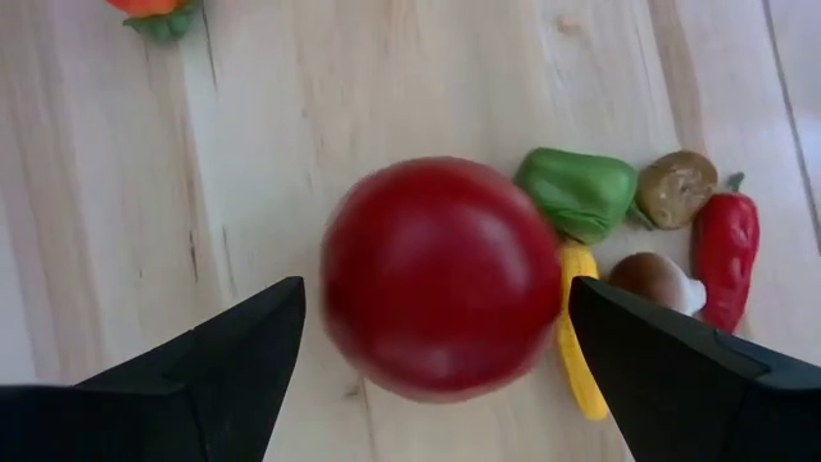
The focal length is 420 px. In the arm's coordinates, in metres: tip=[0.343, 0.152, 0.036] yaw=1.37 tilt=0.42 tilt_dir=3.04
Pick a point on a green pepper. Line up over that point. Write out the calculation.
Green pepper: pixel (579, 190)
Spot straight below the gripper: (448, 298)
Offset right in the image ≈ 0.043 m
Offset up in the image ≈ 0.031 m
Image right, in the arm's axes = (cos(yaw), sin(yaw)) = (cos(1.37), sin(1.37)) = (0.199, 0.980)
Image up, in the arm's axes = (-sin(yaw), cos(yaw)) = (-0.980, 0.199)
Move = offset right × image right + offset up × image up = 0.043 × (0.199, 0.980) + 0.031 × (-0.980, 0.199) = (-0.022, 0.048) m
Goal = tip + move = (0.343, 0.152) + (-0.022, 0.048) = (0.321, 0.200) m
Length of the move = √((-0.022)² + 0.048²) = 0.053 m
Lined up before moving (within 0.02 m)? 0.053 ≥ 0.02, so no
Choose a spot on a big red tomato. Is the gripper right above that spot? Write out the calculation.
Big red tomato: pixel (436, 277)
Spot straight below the gripper: (448, 298)
Offset right in the image ≈ -0.003 m
Offset up in the image ≈ 0.005 m
Image right, in the arm's axes = (cos(yaw), sin(yaw)) = (cos(1.37), sin(1.37)) = (0.199, 0.980)
Image up, in the arm's axes = (-sin(yaw), cos(yaw)) = (-0.980, 0.199)
Move = offset right × image right + offset up × image up = -0.003 × (0.199, 0.980) + 0.005 × (-0.980, 0.199) = (-0.005, -0.002) m
Goal = tip + move = (0.343, 0.152) + (-0.005, -0.002) = (0.338, 0.150) m
Length of the move = √((-0.005)² + (-0.002)²) = 0.005 m
Lined up (within 0.02 m)? 0.005 < 0.02, so yes
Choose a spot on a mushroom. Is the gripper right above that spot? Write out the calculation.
Mushroom: pixel (653, 277)
Spot straight below the gripper: (448, 298)
Offset right in the image ≈ 0.068 m
Offset up in the image ≈ 0.004 m
Image right, in the arm's axes = (cos(yaw), sin(yaw)) = (cos(1.37), sin(1.37)) = (0.199, 0.980)
Image up, in the arm's axes = (-sin(yaw), cos(yaw)) = (-0.980, 0.199)
Move = offset right × image right + offset up × image up = 0.068 × (0.199, 0.980) + 0.004 × (-0.980, 0.199) = (0.010, 0.067) m
Goal = tip + move = (0.343, 0.152) + (0.010, 0.067) = (0.353, 0.219) m
Length of the move = √(0.010² + 0.067²) = 0.068 m
Lined up (within 0.02 m)? 0.068 ≥ 0.02, so no
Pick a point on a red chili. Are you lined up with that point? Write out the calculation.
Red chili: pixel (726, 257)
Spot straight below the gripper: (448, 298)
Offset right in the image ≈ 0.097 m
Offset up in the image ≈ 0.010 m
Image right, in the arm's axes = (cos(yaw), sin(yaw)) = (cos(1.37), sin(1.37)) = (0.199, 0.980)
Image up, in the arm's axes = (-sin(yaw), cos(yaw)) = (-0.980, 0.199)
Move = offset right × image right + offset up × image up = 0.097 × (0.199, 0.980) + 0.010 × (-0.980, 0.199) = (0.010, 0.097) m
Goal = tip + move = (0.343, 0.152) + (0.010, 0.097) = (0.353, 0.249) m
Length of the move = √(0.010² + 0.097²) = 0.098 m
Lined up (within 0.02 m)? 0.098 ≥ 0.02, so no
